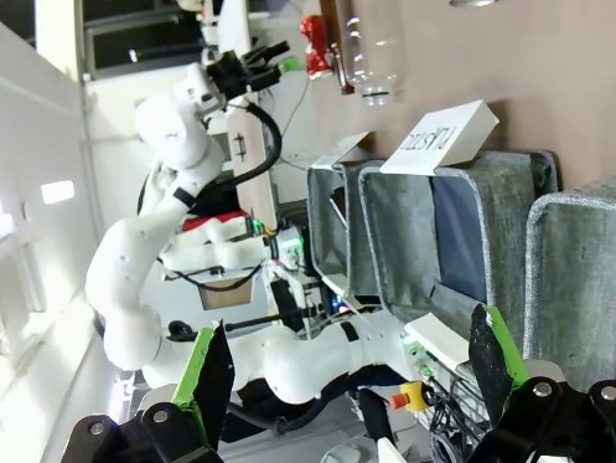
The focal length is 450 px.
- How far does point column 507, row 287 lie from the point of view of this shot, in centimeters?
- It's roughly 38 cm from the lens.
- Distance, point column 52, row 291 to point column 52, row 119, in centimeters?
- My estimate is 186 cm.
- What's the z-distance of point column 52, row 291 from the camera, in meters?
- Roughly 3.31 m from the viewpoint.
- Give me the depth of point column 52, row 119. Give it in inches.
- That's 160 in.
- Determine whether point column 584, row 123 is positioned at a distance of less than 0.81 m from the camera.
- Yep
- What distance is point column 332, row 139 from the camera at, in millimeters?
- The camera is 997 mm from point column 332, row 139.
